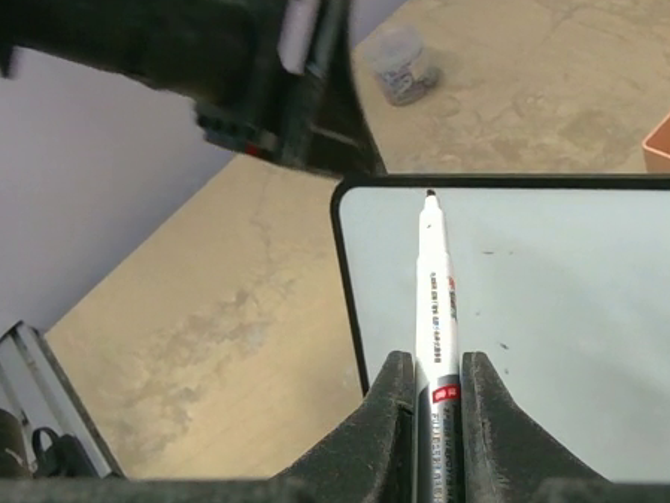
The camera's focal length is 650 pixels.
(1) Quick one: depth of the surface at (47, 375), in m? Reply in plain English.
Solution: From the viewpoint of this photo, the surface at (47, 375) is 0.668m away.
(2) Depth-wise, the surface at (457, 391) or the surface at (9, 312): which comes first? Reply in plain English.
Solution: When the surface at (457, 391) and the surface at (9, 312) are compared by distance to the camera, the closer is the surface at (457, 391).
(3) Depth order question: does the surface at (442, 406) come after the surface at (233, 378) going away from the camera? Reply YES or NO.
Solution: NO
